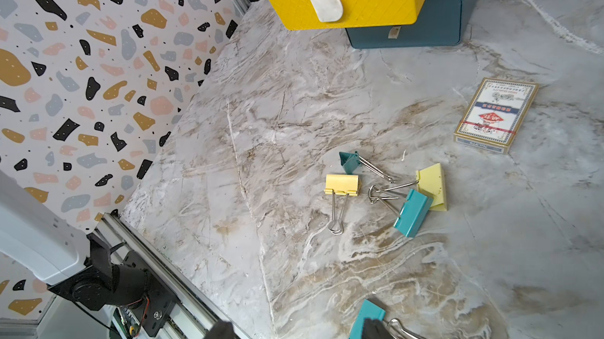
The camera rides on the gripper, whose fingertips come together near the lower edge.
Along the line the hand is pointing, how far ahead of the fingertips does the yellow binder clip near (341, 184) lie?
27.7cm.
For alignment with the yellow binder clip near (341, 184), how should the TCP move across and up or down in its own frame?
5.9cm right, 8.0cm down.
